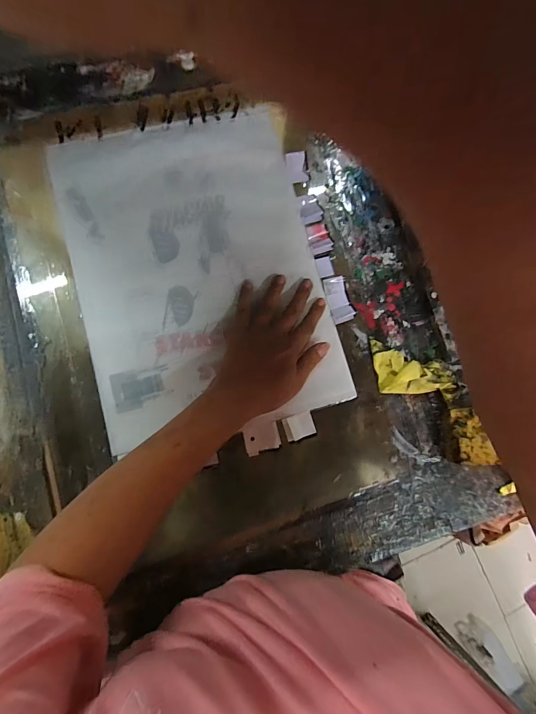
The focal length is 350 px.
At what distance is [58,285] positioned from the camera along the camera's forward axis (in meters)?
0.436

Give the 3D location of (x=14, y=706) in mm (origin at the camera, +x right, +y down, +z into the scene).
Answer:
(-146, 201, 197)

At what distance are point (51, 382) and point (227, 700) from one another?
35.8 centimetres

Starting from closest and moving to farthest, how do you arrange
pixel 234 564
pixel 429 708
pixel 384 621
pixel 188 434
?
pixel 429 708 → pixel 384 621 → pixel 188 434 → pixel 234 564

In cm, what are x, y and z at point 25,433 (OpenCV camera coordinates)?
(-28.0, 8.8, 40.4)

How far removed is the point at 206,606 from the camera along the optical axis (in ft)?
1.098

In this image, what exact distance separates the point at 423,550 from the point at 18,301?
54.09 inches

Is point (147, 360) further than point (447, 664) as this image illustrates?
Yes

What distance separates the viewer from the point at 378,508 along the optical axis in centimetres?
42.7

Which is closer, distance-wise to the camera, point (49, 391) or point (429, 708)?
point (429, 708)

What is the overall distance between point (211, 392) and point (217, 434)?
0.045 metres

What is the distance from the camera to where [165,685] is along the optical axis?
22.0 cm

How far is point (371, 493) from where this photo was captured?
16.94 inches

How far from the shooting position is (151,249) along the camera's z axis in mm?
451

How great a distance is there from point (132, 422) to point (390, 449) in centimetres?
32.0

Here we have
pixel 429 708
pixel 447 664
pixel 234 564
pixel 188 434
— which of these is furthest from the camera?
pixel 234 564

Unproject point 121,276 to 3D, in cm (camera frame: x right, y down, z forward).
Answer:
(-18.4, -10.0, 44.3)

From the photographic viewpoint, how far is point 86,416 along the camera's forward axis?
0.413 m

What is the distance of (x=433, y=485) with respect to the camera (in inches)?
17.24

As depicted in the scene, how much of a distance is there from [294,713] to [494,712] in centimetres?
11.2

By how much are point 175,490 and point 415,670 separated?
0.233 meters

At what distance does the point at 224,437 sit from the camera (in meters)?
0.370

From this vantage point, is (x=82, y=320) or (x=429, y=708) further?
(x=82, y=320)
